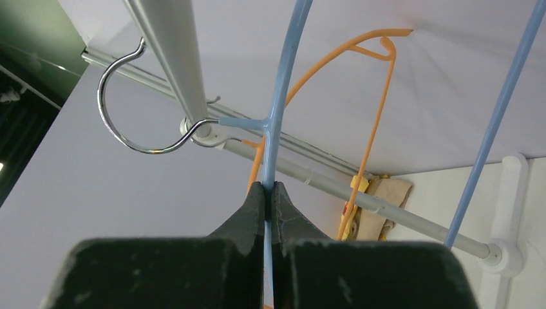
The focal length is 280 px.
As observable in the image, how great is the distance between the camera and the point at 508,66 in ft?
1.091

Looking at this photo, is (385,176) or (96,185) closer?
(96,185)

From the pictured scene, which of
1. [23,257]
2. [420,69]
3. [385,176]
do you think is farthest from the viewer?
[385,176]

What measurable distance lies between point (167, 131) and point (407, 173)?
678 millimetres

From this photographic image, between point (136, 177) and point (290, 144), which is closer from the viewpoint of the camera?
point (136, 177)

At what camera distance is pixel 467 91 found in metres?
0.396

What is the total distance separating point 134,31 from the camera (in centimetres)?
56.9

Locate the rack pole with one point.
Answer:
[174,58]

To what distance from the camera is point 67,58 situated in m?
1.630

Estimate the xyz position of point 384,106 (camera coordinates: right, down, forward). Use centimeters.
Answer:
(20.8, -9.0, 51.2)

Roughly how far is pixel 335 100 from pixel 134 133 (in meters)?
0.537

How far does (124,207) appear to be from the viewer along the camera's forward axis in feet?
2.353

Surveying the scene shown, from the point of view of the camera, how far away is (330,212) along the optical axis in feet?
2.854

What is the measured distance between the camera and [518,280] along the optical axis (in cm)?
43.1

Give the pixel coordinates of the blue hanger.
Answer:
[281,90]

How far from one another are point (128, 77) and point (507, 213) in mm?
907

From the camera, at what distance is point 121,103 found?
75.3 centimetres

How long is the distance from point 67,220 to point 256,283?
80.8cm

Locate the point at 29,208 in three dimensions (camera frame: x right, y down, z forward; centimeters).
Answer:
(-58.4, 12.9, 66.4)
